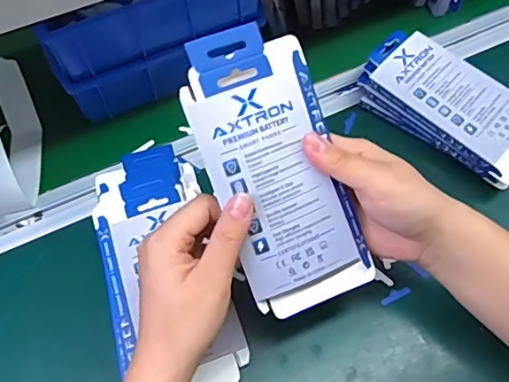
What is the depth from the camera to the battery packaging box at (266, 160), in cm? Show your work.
Edge pixels: (225, 31), (318, 305)
Real span across the view ≈ 19.0 cm
Apparent span = √((318 - 225)² + (305 - 31)²) = 289 px
Focal length ≈ 530 px
Distance = focal length · real span / apparent span = 530 · 19.0 / 289 = 34.8 cm
